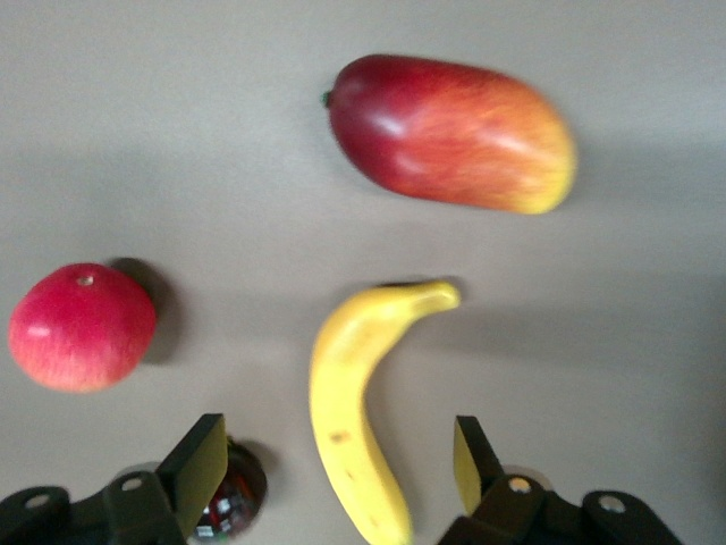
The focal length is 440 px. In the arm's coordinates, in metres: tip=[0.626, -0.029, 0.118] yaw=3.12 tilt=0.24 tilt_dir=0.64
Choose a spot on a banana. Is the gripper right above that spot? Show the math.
Banana: pixel (352, 386)
Where the gripper would land: (378, 350)
Gap right in the picture ≈ -0.015 m
Gap up in the picture ≈ -0.022 m
Picture right, in the arm's axes = (cos(yaw), sin(yaw)) = (cos(3.12), sin(3.12)) = (-1.000, 0.022)
Picture up, in the arm's axes = (-sin(yaw), cos(yaw)) = (-0.022, -1.000)
Move = gap right · picture right + gap up · picture up = -0.015 · (-1.000, 0.022) + (-0.022) · (-0.022, -1.000) = (0.015, 0.022) m
Target = tip + move = (0.626, -0.029) + (0.015, 0.022) = (0.641, -0.007) m
Length of the move = √(0.015² + 0.022²) = 0.027 m
Lined up (within 0.02 m)? 0.027 ≥ 0.02, so no
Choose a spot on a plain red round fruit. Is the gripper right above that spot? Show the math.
Plain red round fruit: pixel (79, 327)
Where the gripper would land: (378, 350)
Gap right in the picture ≈ -0.165 m
Gap up in the picture ≈ 0.016 m
Picture right, in the arm's axes = (cos(yaw), sin(yaw)) = (cos(3.12), sin(3.12)) = (-1.000, 0.022)
Picture up, in the arm's axes = (-sin(yaw), cos(yaw)) = (-0.022, -1.000)
Move = gap right · picture right + gap up · picture up = -0.165 · (-1.000, 0.022) + 0.016 · (-0.022, -1.000) = (0.165, -0.020) m
Target = tip + move = (0.626, -0.029) + (0.165, -0.020) = (0.791, -0.049) m
Length of the move = √(0.165² + (-0.020)²) = 0.166 m
Lined up (within 0.02 m)? 0.166 ≥ 0.02, so no
